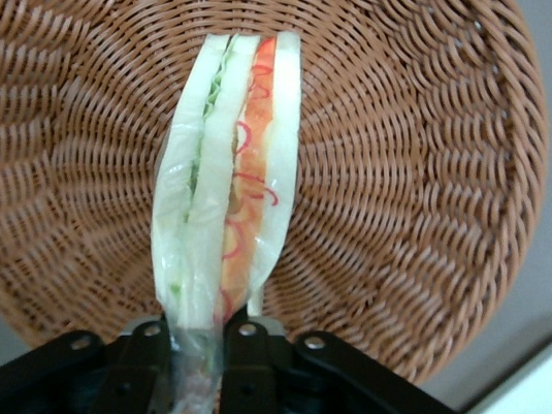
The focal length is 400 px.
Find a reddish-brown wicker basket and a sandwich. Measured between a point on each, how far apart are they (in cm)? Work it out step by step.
Reddish-brown wicker basket: at (404, 124), depth ≈ 22.2 cm
Sandwich: at (229, 197), depth ≈ 14.3 cm
Gap in the image plane ≈ 10.2 cm
Depth gap = 22.2 - 14.3 = 7.9 cm
Straight-line distance = √(gap in the image plane² + depth gap²) = √(10.2² + 7.9²) = 12.9 cm
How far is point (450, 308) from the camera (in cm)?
20.4
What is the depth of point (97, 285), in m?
0.25
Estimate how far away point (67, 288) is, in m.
0.24
